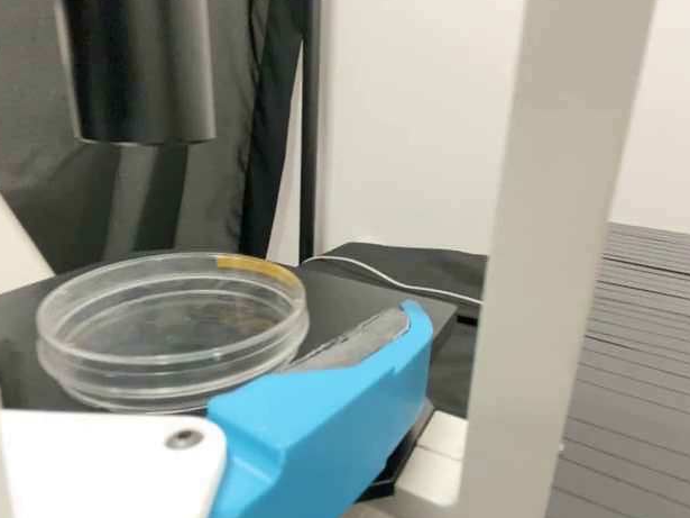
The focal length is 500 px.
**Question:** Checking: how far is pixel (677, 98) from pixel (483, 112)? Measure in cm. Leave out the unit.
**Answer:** 28.9

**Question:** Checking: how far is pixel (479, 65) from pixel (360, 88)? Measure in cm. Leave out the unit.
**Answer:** 24.0

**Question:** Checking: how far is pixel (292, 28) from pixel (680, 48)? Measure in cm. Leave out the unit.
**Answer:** 70.1

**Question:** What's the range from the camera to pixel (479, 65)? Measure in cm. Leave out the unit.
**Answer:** 88.3

